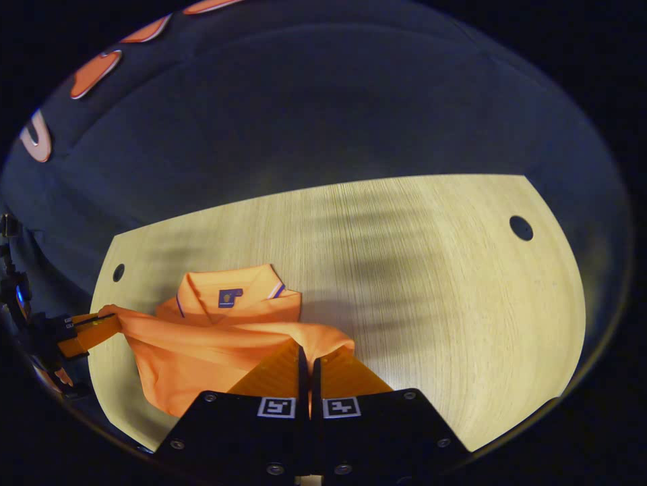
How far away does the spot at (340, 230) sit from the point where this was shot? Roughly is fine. 353 millimeters, roughly.
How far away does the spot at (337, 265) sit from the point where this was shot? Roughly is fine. 317 millimeters, roughly.
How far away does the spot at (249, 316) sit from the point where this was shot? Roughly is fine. 284 millimeters, roughly.
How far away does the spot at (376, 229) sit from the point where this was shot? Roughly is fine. 343 millimeters, roughly.
